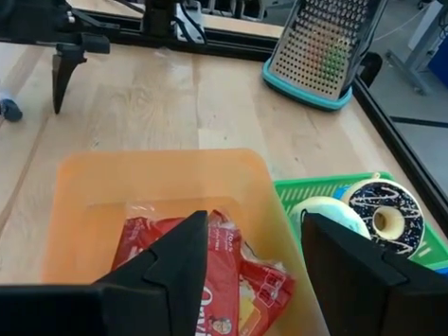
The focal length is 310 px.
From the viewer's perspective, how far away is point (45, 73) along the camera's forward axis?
1.442 ft

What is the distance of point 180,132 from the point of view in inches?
16.13

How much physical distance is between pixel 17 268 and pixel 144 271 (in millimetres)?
257

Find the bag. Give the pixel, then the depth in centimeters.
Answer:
(224, 263), 23.2 centimeters

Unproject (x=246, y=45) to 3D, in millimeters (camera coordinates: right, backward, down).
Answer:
(41, -581, -232)

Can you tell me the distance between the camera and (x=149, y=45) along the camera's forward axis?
0.540m

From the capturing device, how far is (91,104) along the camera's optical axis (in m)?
0.412

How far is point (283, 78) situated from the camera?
50.6cm

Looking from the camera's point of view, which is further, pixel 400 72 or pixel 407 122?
pixel 400 72

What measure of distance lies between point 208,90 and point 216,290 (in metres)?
0.344

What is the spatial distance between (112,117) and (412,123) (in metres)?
2.354

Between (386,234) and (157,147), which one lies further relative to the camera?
(157,147)

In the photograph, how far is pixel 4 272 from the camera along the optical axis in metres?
0.251

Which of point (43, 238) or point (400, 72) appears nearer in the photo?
point (43, 238)

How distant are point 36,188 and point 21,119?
112 millimetres

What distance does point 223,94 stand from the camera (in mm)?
491

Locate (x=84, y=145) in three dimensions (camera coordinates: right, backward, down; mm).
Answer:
(-165, -362, -26)

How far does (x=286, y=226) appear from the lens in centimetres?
26.0
